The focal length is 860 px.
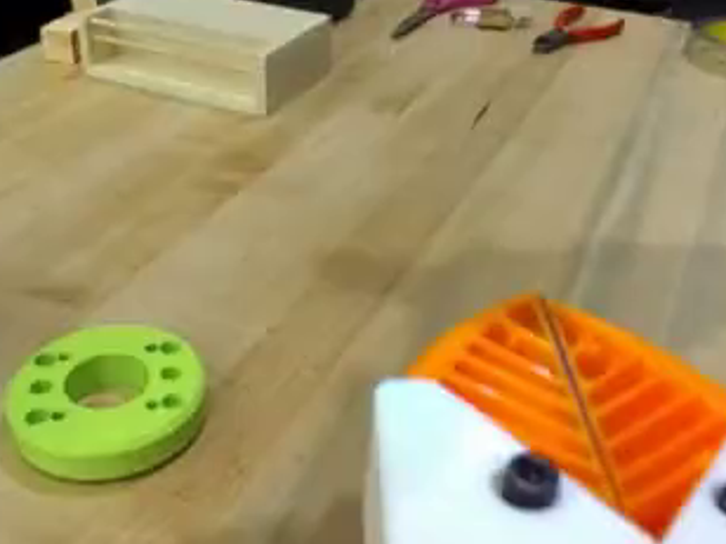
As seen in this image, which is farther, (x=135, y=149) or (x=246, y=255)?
(x=135, y=149)

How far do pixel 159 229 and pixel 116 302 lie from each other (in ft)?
0.256

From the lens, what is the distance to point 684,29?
35.20 inches

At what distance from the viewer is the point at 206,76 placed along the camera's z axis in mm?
692

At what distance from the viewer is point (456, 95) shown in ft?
2.374

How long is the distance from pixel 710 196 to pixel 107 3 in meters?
0.509

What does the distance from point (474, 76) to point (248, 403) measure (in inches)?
17.81

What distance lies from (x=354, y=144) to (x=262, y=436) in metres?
0.305

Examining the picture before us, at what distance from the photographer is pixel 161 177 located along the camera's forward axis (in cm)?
58.7

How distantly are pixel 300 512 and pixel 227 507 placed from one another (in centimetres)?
3.0

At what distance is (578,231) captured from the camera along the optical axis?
55.0 cm

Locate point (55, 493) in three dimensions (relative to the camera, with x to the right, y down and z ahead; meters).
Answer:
(-0.129, 0.093, 0.357)

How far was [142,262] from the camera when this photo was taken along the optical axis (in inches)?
19.71

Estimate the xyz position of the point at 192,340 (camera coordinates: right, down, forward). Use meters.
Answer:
(-0.089, 0.035, 0.443)

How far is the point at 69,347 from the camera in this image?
40.3cm

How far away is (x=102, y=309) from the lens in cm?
46.0

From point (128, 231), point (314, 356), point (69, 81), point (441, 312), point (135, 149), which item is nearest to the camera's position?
point (314, 356)

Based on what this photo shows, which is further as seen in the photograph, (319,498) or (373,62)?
(373,62)

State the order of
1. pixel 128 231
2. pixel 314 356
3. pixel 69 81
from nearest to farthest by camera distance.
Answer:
pixel 314 356, pixel 128 231, pixel 69 81

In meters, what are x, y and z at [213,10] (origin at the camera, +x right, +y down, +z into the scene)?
(-0.129, -0.224, 0.730)

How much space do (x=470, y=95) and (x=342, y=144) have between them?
0.146 metres

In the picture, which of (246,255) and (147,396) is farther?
(246,255)

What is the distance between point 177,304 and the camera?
1.533 ft
